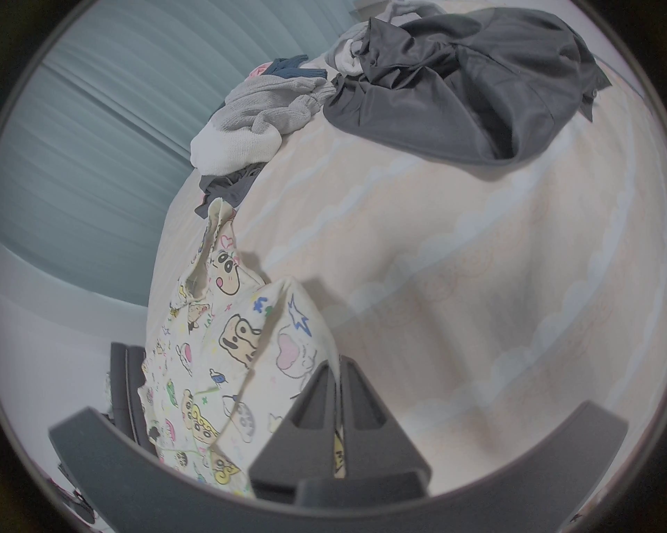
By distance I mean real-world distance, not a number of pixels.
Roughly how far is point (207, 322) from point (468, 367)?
0.231 m

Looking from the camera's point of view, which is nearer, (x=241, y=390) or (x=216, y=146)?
(x=241, y=390)

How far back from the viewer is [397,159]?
0.437 feet

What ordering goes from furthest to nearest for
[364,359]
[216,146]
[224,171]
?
1. [224,171]
2. [216,146]
3. [364,359]

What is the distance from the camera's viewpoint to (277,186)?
0.207 m

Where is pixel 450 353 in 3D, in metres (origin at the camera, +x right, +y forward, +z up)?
(0.061, 0.078, -0.045)

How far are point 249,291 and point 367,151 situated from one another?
16.2 centimetres

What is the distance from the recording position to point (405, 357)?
0.089 m

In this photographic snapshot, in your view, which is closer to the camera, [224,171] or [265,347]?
[265,347]

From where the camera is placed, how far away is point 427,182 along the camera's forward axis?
0.115m

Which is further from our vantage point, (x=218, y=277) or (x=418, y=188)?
(x=218, y=277)

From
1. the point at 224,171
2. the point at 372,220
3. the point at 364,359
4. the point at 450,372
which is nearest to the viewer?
the point at 450,372

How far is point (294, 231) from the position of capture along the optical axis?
6.40 inches

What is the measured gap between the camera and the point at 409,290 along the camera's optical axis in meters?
0.100

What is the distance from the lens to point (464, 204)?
0.097 meters

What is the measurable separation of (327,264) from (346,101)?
0.826ft

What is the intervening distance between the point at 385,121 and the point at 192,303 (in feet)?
1.023

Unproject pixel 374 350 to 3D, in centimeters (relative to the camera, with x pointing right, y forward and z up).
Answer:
(2.4, 9.8, -4.9)

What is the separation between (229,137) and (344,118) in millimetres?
159

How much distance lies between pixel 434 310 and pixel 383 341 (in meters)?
0.034

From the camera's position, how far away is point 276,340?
0.379ft

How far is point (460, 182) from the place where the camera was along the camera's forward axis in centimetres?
10.2

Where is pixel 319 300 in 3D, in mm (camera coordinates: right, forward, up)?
(-10, 127, -24)
